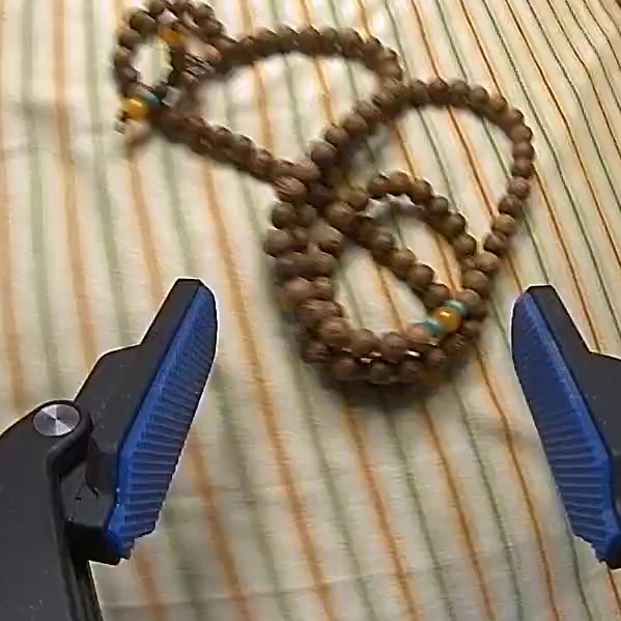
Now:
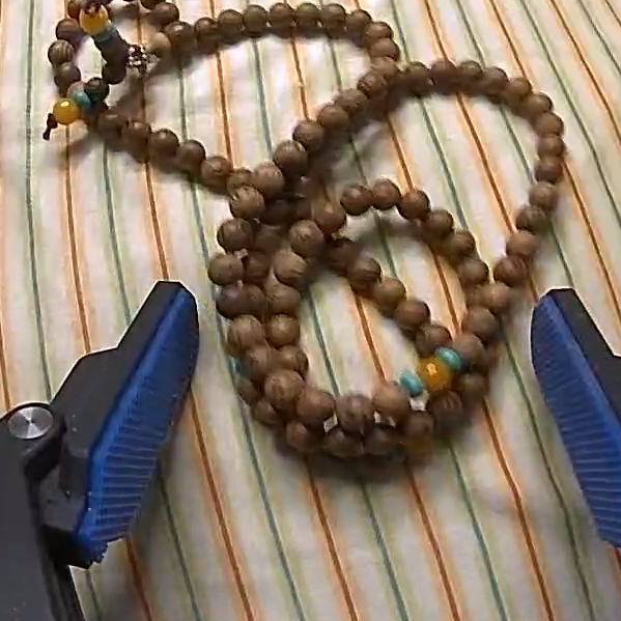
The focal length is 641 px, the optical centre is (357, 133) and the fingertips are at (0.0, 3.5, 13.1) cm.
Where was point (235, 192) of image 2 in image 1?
[280, 180]
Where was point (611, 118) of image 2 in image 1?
[568, 131]
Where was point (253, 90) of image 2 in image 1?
[286, 98]
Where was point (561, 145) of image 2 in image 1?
[531, 149]
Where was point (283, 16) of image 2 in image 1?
[308, 36]
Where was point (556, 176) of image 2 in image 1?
[527, 173]
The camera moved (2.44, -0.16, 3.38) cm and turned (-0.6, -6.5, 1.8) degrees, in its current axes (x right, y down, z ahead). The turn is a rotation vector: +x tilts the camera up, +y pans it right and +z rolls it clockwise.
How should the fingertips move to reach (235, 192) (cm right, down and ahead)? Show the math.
Same point in image 1: (280, 180)
Lens distortion: small
Corrected for the turn = (280, 180) rotated by (0.6, 6.5, -1.8) degrees = (354, 174)
Parallax in x = 354 - 235 = 119 px
Pixels from centre = 354 - 357 = -3 px
Depth = (focal length * move right - pixels from centre * move ahead) / parallax = (641 * 2.44 - (-3) * 3.38) / 119 = (1564.04 - (-10.14)) / 119 = 1574.18 / 119 = 13.2 cm
Right of the camera = (x - centre x) * depth / focal length = (235 - 357) * 13.2 / 641 = -2.5 cm
Down from the camera = (y - centre y) * depth / focal length = (192 - 133) * 13.2 / 641 = 1.2 cm
From the fingertips = (right, down, depth) - fingertips = (-2.5, 1.2, 13.2) - (0.0, 3.5, 13.1) = (-2.5, -2.3, 0.1) cm
Would closing now pinch that exact spot? no
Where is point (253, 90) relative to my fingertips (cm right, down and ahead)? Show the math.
Same point in image 1: (286, 98)
Lens distortion: small
Corrected for the turn = (286, 98) rotated by (0.6, 6.5, -1.8) degrees = (358, 93)
Parallax in x = 358 - 253 = 105 px
Pixels from centre = 358 - 357 = 1 px
Depth = (focal length * move right - pixels from centre * move ahead) / parallax = (641 * 2.44 - 1 * 3.38) / 105 = (1564.04 - 3.38) / 105 = 1560.66 / 105 = 14.9 cm
Right of the camera = (x - centre x) * depth / focal length = (253 - 357) * 14.9 / 641 = -2.4 cm
Down from the camera = (y - centre y) * depth / focal length = (90 - 133) * 14.9 / 641 = -1.0 cm
From the fingertips = (right, down, depth) - fingertips = (-2.4, -1.0, 14.9) - (0.0, 3.5, 13.1) = (-2.4, -4.5, 1.8) cm
Would closing now pinch that exact spot? no
